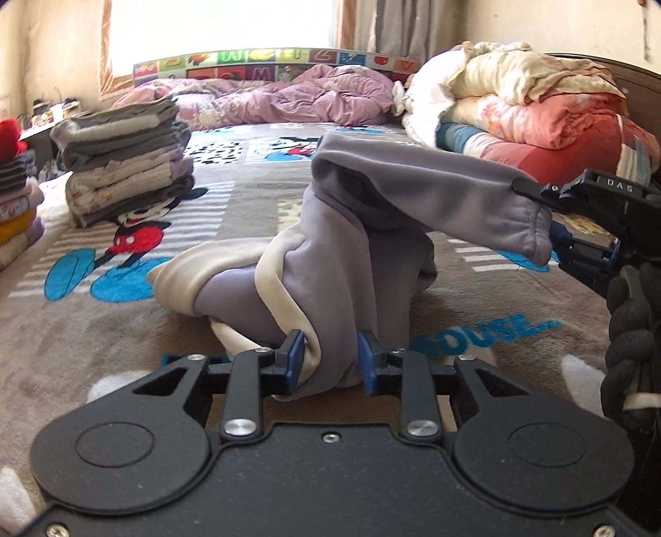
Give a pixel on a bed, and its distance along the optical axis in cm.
124,331, 22.4 centimeters
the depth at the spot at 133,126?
40.1 centimeters
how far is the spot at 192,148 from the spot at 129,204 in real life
50.5 centimeters
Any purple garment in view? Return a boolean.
true
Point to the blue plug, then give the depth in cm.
not in this picture
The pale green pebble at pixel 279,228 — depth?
can't see any pale green pebble
